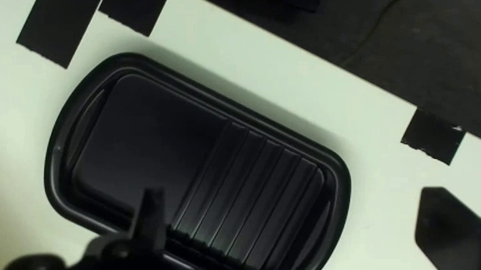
Q1. Determine the length of the black tray located at (144, 122). (in centimetres) Just the number.
A1. 25.7

Q2. i wonder if the black tray located at (144, 122) is wider than 9 cm
A2. yes

Q3. what depth is the black tray located at (144, 122) at
(in centimetres) Just the number.
A3. 41.2

